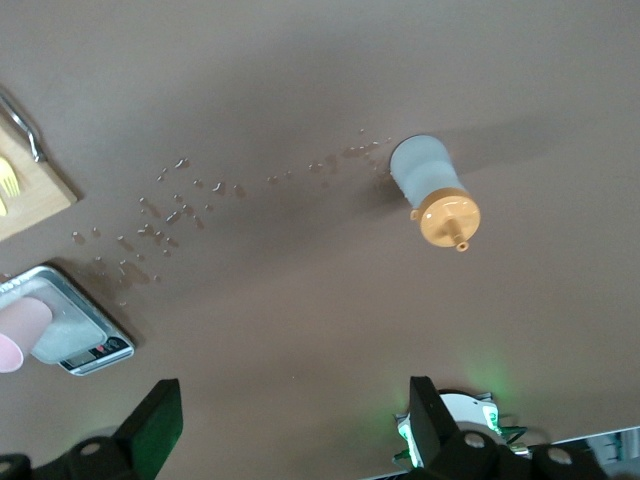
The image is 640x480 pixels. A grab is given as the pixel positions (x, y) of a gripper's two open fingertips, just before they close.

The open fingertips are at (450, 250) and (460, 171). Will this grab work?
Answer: Yes

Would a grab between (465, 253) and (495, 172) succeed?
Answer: No

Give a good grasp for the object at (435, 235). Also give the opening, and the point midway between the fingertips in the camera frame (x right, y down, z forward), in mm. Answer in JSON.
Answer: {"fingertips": [[407, 227], [481, 190]], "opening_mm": 74, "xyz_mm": [113, -30, 360]}

